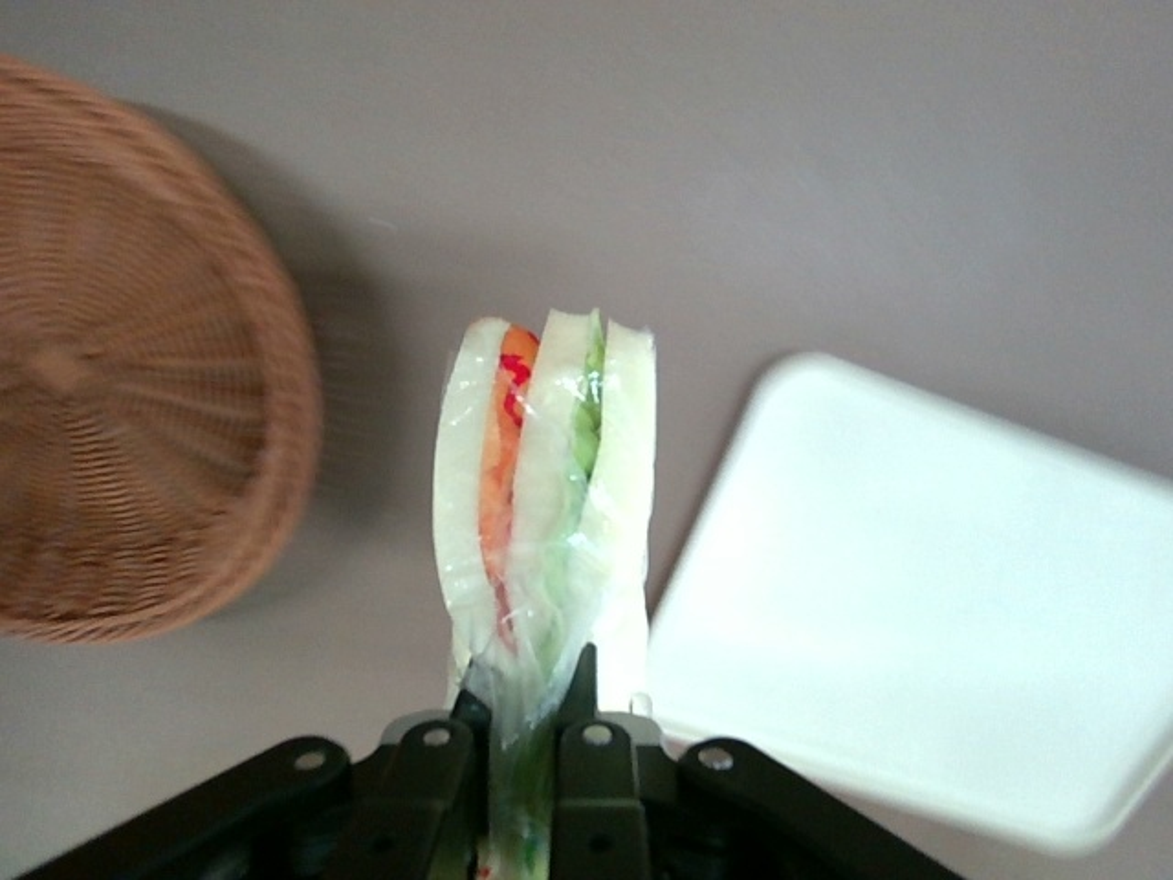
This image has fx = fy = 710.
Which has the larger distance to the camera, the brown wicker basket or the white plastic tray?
The white plastic tray is the farther one.
